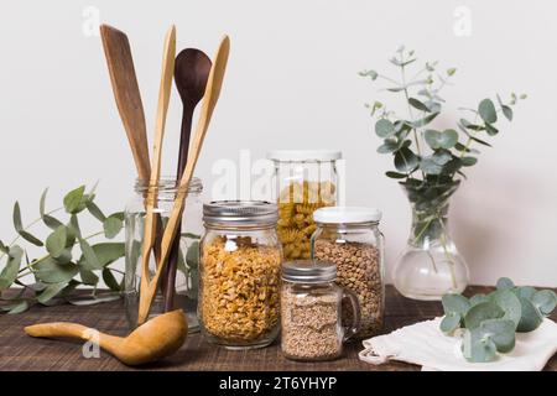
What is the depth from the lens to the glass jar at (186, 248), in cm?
100.3
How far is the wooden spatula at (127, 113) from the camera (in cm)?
95.9
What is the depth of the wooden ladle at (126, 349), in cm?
85.7
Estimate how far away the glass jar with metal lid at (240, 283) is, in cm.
92.1
